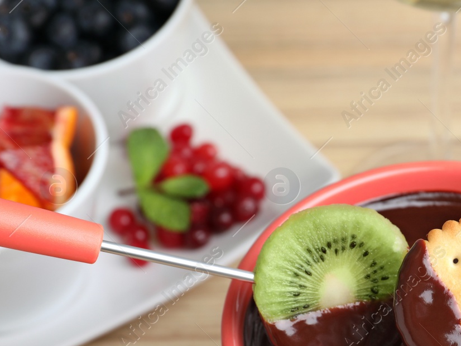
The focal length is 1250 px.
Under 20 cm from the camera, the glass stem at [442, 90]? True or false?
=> False.
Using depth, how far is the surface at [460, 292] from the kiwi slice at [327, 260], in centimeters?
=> 4.2
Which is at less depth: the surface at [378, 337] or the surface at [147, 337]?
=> surface at [378, 337]
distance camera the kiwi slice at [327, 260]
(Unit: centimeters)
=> 37.1
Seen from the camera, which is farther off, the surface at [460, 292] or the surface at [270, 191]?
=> surface at [270, 191]
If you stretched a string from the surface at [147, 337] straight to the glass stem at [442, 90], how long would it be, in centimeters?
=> 16.4
